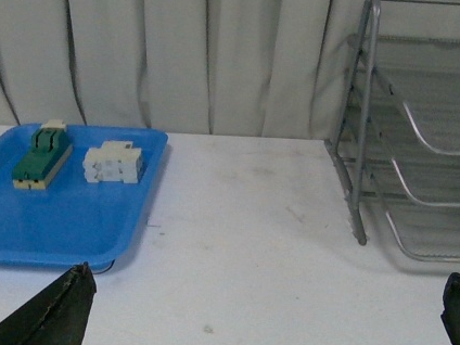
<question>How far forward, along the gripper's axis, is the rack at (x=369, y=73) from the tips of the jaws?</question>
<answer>0.409 m.</answer>
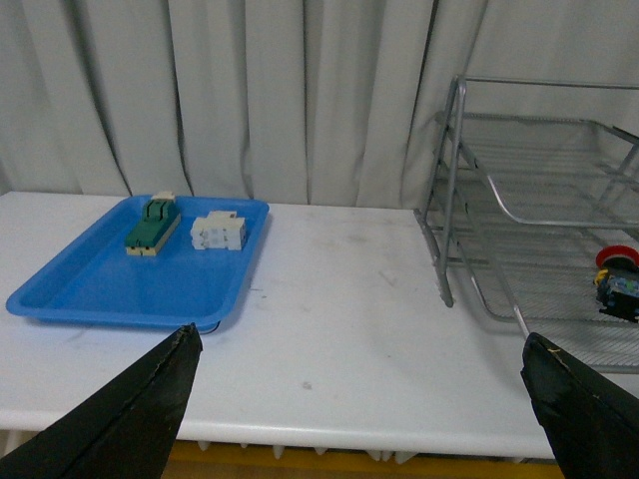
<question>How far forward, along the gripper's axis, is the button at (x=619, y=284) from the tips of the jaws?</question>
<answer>0.221 m.</answer>
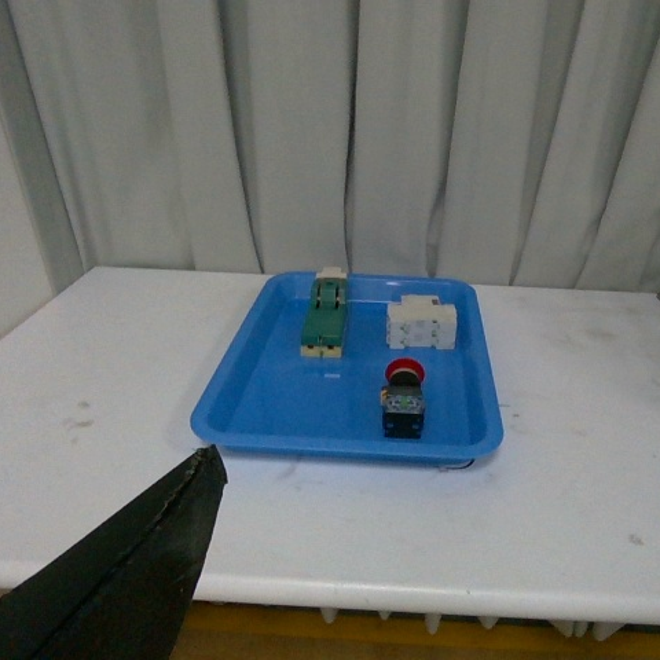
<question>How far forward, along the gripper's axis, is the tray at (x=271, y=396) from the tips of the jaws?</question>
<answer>0.354 m.</answer>
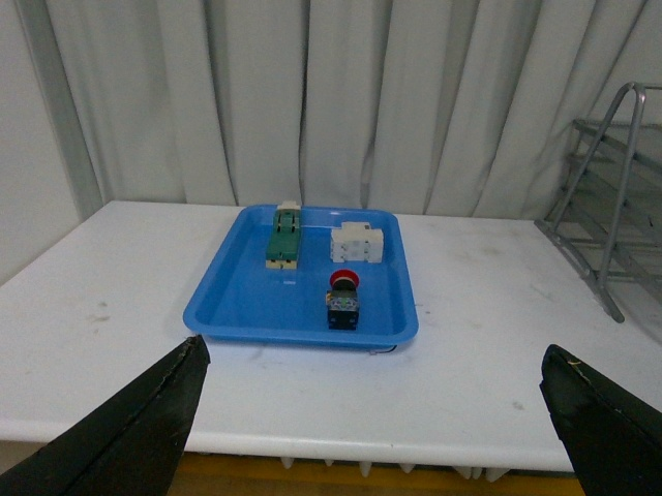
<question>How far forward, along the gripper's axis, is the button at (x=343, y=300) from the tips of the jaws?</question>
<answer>0.311 m.</answer>
